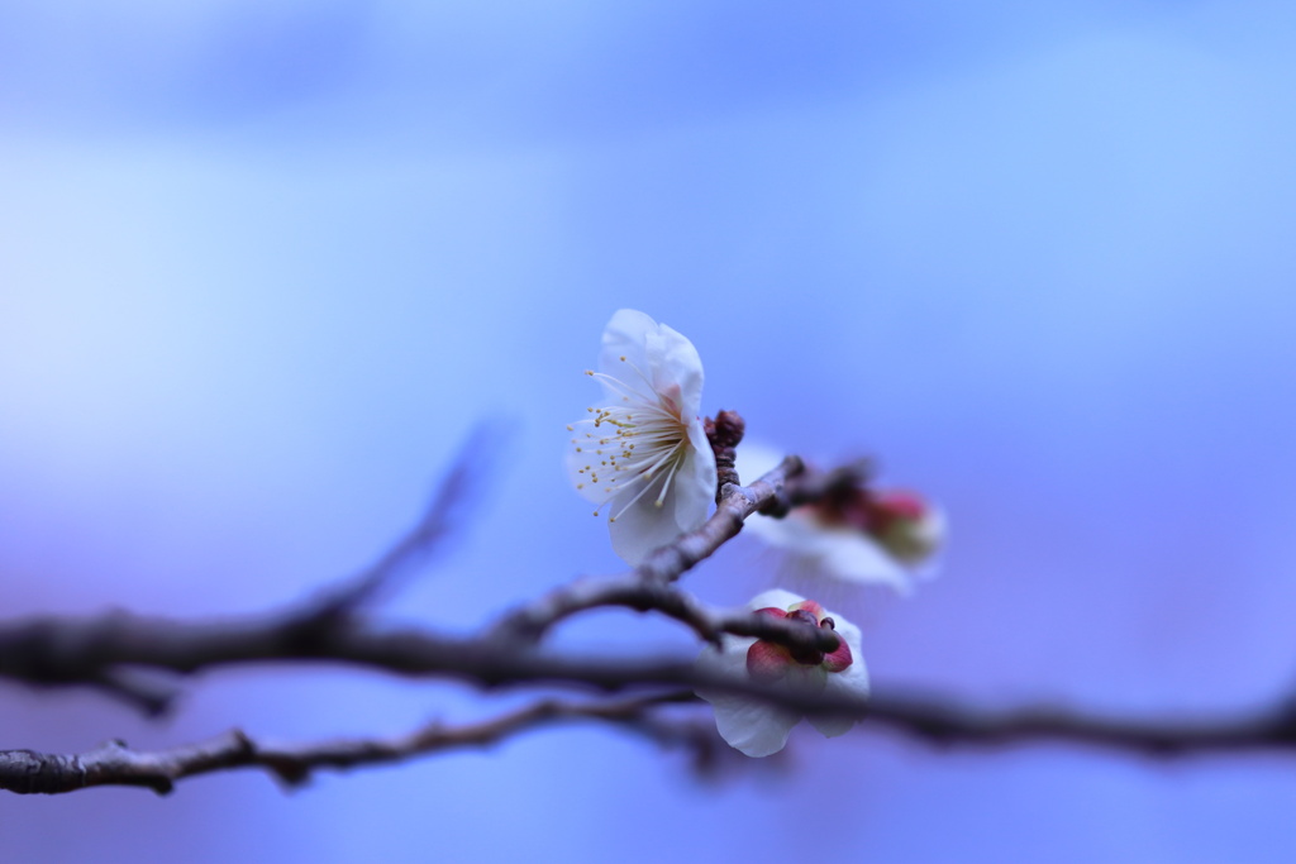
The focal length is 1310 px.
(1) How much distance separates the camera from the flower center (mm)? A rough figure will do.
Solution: 129 mm
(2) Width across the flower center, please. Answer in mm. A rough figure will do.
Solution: 14 mm
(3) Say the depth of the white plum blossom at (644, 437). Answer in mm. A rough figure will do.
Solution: 128 mm
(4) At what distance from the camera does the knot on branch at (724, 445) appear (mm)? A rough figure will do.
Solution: 116 mm
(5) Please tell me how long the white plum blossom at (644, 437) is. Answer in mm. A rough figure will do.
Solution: 23 mm
